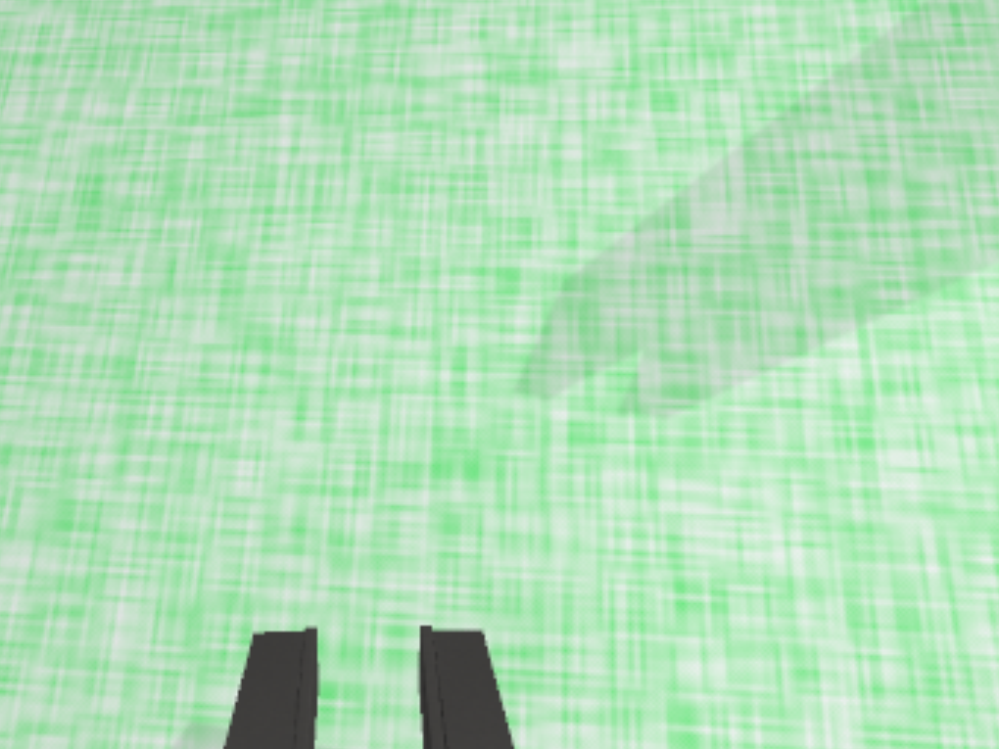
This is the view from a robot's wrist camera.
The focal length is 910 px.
- left/right shift for pixel (724,632) (centimetres): right by 5.3
- left/right shift for pixel (271,16) (centimetres): left by 1.9
- pixel (271,16) offset from the gripper tips along pointing direction (centimetres): 10.3
- pixel (271,16) vertical alignment error from the tool axis, hand camera (centimetres): up by 7.3
- pixel (724,632) offset from the gripper tips along pointing direction (centimetres): 1.8
